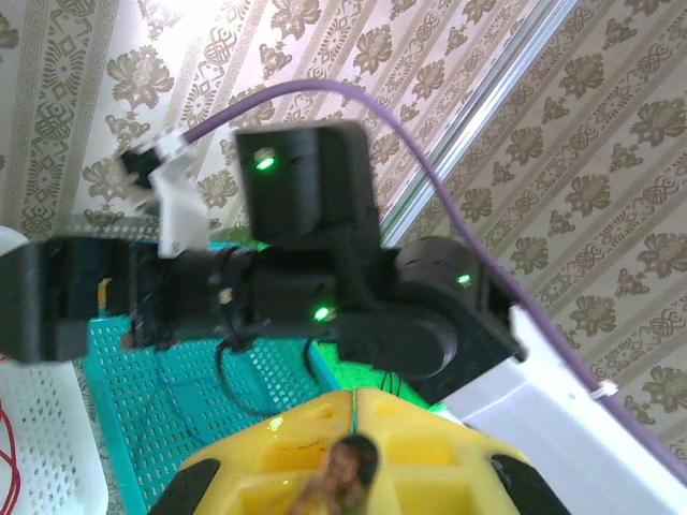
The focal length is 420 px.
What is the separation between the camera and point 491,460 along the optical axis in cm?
6.2

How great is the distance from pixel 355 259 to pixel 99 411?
299 mm

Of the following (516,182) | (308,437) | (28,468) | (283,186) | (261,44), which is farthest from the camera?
(516,182)

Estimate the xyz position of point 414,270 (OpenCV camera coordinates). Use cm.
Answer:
(3.4, 0.6, 21.2)

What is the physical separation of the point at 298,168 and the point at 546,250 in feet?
2.092

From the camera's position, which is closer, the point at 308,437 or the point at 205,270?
the point at 308,437

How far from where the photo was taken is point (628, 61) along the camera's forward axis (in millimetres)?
632

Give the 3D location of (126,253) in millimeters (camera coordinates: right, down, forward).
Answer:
(-118, -2, 221)

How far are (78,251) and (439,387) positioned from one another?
19.3 centimetres

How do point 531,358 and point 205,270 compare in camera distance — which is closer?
point 531,358

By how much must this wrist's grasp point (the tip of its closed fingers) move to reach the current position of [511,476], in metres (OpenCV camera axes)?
(0.021, -0.003, -0.035)

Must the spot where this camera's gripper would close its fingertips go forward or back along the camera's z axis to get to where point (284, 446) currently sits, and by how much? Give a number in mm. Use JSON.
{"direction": "back", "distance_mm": 21}

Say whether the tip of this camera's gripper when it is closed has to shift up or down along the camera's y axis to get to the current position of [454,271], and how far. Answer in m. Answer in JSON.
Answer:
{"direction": "up", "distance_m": 0.027}

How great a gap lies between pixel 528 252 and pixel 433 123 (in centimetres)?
29.2

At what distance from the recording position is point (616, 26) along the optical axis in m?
0.642

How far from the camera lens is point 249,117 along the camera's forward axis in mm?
562

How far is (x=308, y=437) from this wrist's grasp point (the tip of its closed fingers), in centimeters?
2.4

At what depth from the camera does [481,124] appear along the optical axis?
791 millimetres

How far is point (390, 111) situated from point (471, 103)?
0.186 m

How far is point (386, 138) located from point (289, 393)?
45.6 centimetres

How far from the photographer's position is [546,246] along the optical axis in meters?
0.718

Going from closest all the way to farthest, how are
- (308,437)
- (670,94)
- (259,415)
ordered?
(308,437) < (259,415) < (670,94)

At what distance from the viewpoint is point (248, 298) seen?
0.756 ft

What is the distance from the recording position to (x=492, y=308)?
0.754ft

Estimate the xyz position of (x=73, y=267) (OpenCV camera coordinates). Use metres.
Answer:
(-0.135, 0.005, 0.204)

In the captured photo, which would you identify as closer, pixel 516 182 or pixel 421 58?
pixel 421 58

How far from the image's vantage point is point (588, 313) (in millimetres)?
673
